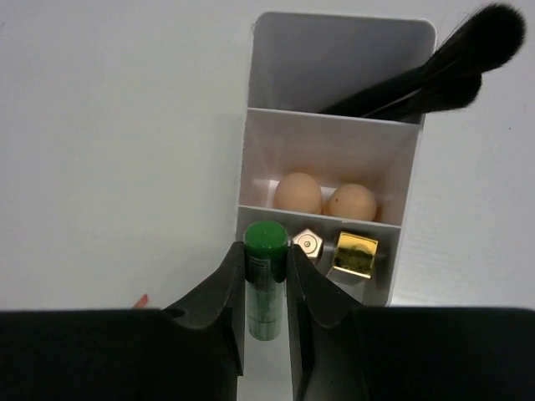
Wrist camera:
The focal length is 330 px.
Tell me if the makeup brush located at (456, 93) would slide into a 1 inch opening without touching the sides. Reply YES or NO. YES
distance camera the white divided box located at (313, 58) Somewhere near 8 inches.
Compute the depth of the makeup brush located at (456, 93) in camera coordinates. Its depth is about 6 inches.
